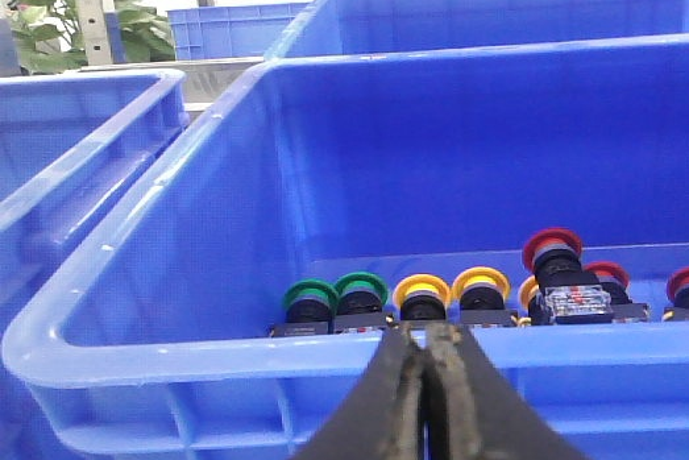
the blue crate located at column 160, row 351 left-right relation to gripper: left
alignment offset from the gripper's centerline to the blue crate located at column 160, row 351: 7 cm to the left, 2 cm down
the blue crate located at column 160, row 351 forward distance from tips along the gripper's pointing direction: 5 cm
